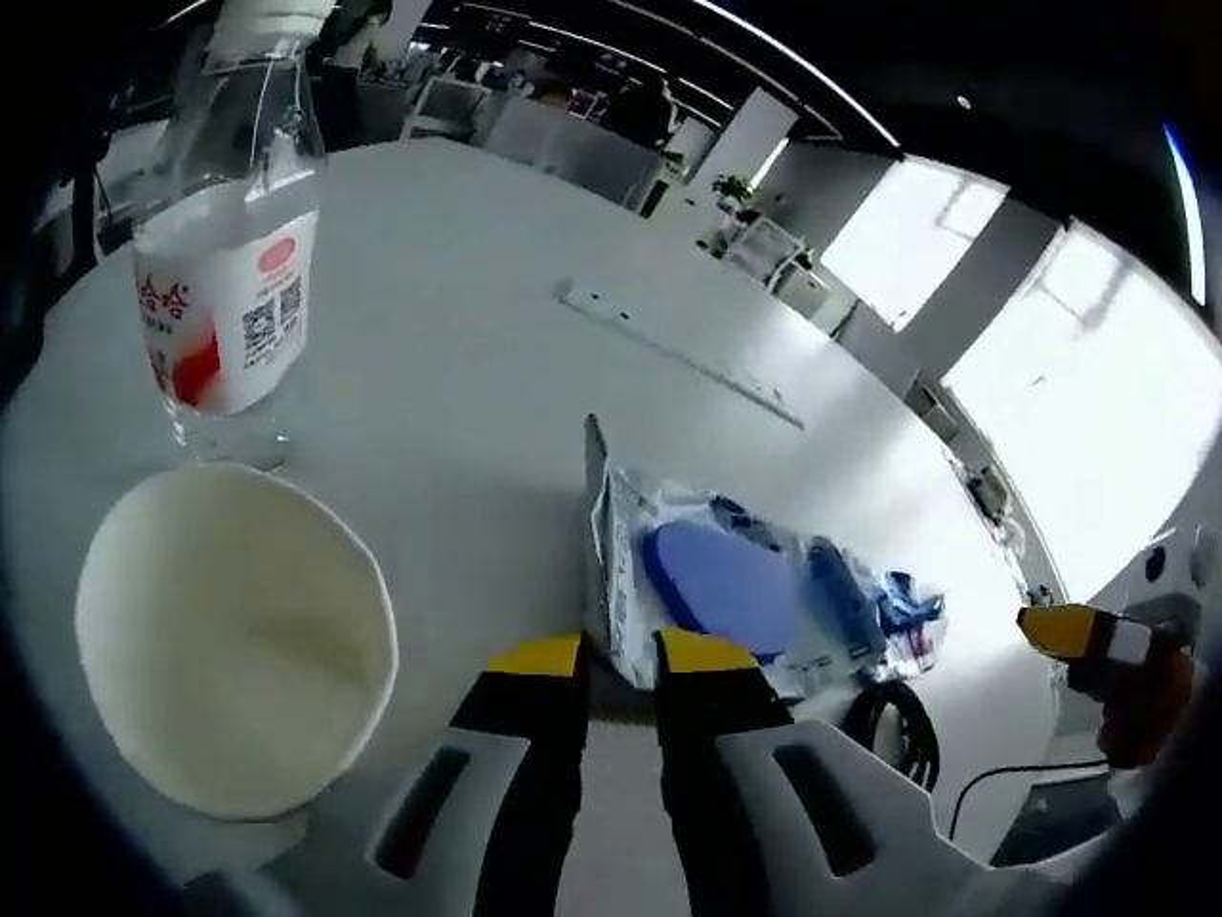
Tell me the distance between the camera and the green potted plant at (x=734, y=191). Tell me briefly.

283.6 cm or so.

